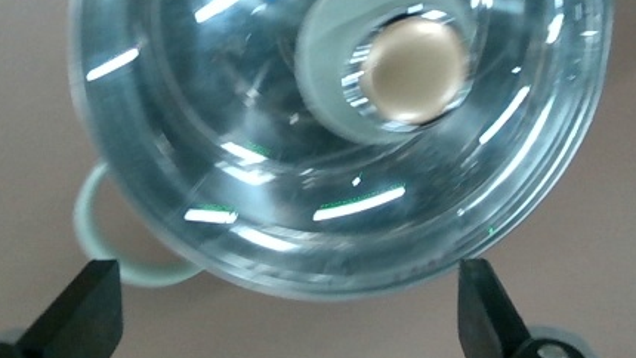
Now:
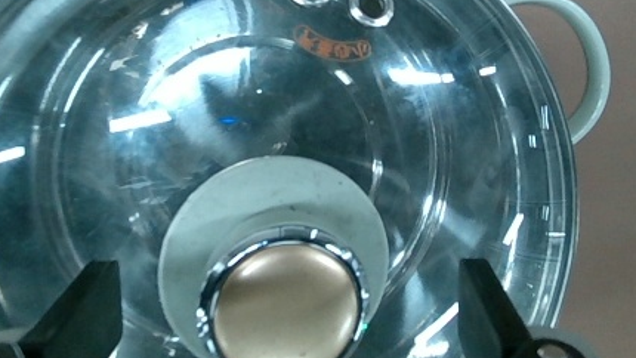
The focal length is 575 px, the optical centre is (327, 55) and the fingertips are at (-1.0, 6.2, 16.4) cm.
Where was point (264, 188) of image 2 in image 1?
out of view
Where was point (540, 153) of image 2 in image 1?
out of view
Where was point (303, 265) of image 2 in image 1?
[416, 33]
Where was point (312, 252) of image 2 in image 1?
[420, 23]
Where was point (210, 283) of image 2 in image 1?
[349, 71]
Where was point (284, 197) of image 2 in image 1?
out of view
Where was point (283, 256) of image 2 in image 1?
[400, 31]
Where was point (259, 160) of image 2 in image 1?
out of view
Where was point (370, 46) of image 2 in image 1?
out of view
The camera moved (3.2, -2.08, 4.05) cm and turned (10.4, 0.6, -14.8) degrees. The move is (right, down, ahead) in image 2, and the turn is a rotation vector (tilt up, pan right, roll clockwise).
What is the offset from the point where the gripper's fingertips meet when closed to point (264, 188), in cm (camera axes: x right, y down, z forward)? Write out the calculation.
Match in image 1: out of view, so can't triangulate
Depth by eye ≈ 17.5 cm
Right of the camera = (x - centre x) * depth / focal length = (264 - 327) * 17.5 / 575 = -1.9 cm
Down from the camera = (y - centre y) * depth / focal length = (188 - 55) * 17.5 / 575 = 4.0 cm
From the fingertips = (right, down, depth) - fingertips = (-1.9, 4.0, 17.5) - (-1.0, 6.2, 16.4) = (-0.9, -2.2, 1.1) cm
If I closed now, would that point be between the fingertips? no
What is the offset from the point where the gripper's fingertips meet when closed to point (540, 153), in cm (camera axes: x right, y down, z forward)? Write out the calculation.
Match in image 1: out of view, so can't triangulate
Depth by eye ≈ 23.3 cm
Right of the camera = (x - centre x) * depth / focal length = (540 - 327) * 23.3 / 575 = 8.6 cm
Down from the camera = (y - centre y) * depth / focal length = (153 - 55) * 23.3 / 575 = 4.0 cm
From the fingertips = (right, down, depth) - fingertips = (8.6, 4.0, 23.3) - (-1.0, 6.2, 16.4) = (9.6, -2.2, 6.9) cm
If I closed now, would that point be between the fingertips? no
